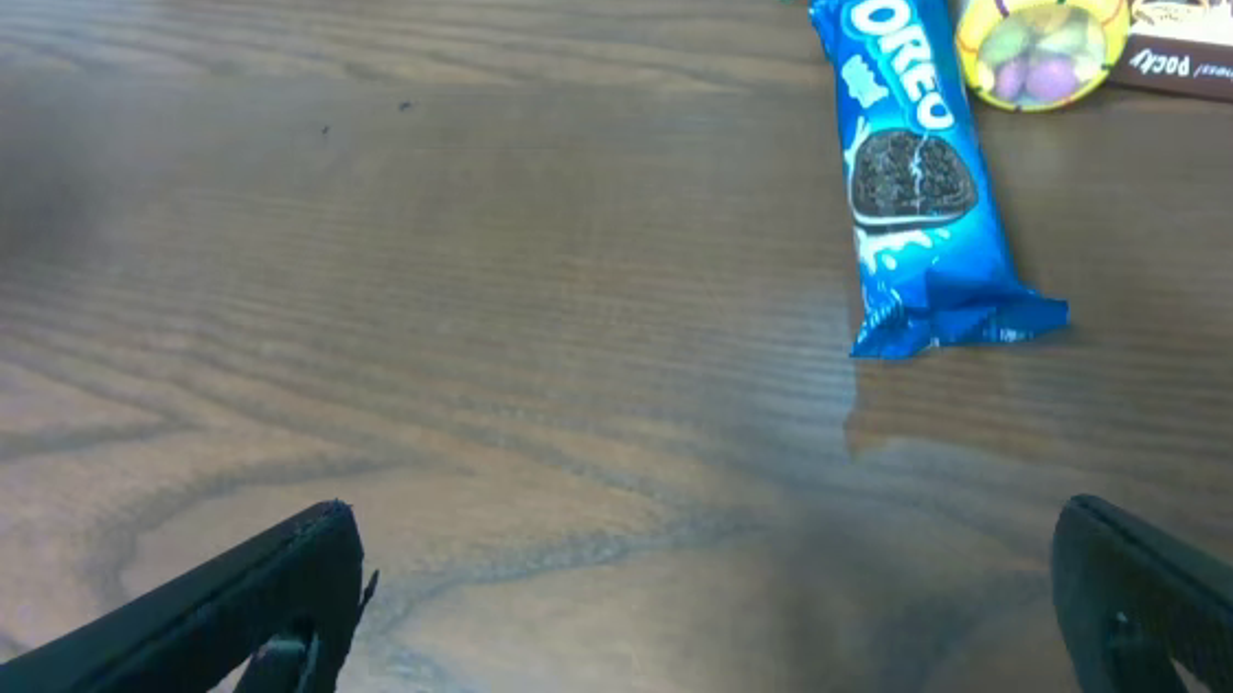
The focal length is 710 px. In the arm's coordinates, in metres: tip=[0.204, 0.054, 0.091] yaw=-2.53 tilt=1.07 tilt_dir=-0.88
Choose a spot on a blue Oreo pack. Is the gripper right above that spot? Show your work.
Blue Oreo pack: pixel (948, 297)
Where the gripper would land: (755, 676)
Gap right in the picture ~ 0.061 m
Gap up in the picture ~ 0.088 m
Picture right, in the arm's axes = (cos(yaw), sin(yaw)) = (cos(-2.53), sin(-2.53)) = (-0.819, -0.574)
Picture up, in the arm's axes = (-sin(yaw), cos(yaw)) = (0.574, -0.819)
Move = gap right * picture right + gap up * picture up = 0.061 * (-0.819, -0.574) + 0.088 * (0.574, -0.819) = (0.001, -0.107) m
New position = tip + move = (0.204, 0.054) + (0.001, -0.107) = (0.205, -0.053) m
Length of the move = sqrt(0.001**2 + (-0.107)**2) = 0.107 m
Lined up (within 0.02 m)? 0.107 >= 0.02, so no
